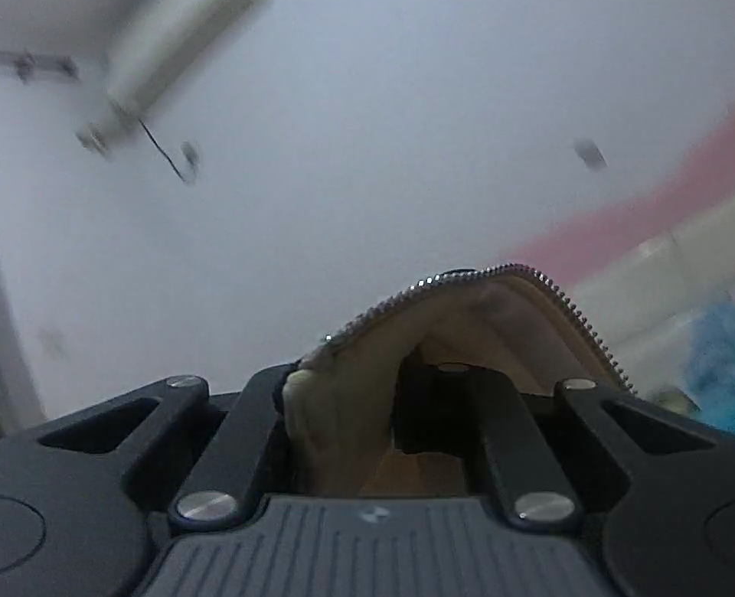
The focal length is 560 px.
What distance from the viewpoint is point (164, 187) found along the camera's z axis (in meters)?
2.206

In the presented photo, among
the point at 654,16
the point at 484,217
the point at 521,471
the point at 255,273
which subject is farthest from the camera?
the point at 255,273

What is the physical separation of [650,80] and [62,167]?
6.656 feet

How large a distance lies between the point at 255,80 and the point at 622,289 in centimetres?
141.2

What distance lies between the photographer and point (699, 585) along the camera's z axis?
0.045 meters

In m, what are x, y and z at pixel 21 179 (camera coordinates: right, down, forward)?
(-1.261, -0.384, 1.764)

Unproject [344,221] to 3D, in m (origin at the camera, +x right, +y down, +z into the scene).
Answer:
(-0.075, -0.247, 1.824)

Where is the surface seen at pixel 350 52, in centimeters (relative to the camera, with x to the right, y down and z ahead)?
(-5.6, -78.6, 171.0)

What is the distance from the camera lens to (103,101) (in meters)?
2.171

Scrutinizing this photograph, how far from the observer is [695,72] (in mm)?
1219

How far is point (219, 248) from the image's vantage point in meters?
2.105

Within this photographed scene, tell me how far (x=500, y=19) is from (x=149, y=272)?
5.014ft

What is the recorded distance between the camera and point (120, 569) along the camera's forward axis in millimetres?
49

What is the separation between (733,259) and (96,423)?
4.723 ft

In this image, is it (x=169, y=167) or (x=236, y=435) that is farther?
(x=169, y=167)

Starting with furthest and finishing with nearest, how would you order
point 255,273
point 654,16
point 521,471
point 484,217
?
point 255,273, point 484,217, point 654,16, point 521,471

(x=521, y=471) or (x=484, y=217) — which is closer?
(x=521, y=471)

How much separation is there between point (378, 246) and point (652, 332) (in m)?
0.867

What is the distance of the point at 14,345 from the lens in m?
1.621

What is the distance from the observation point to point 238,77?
1943mm

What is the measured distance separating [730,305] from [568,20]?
876 millimetres

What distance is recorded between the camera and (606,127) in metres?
1.371
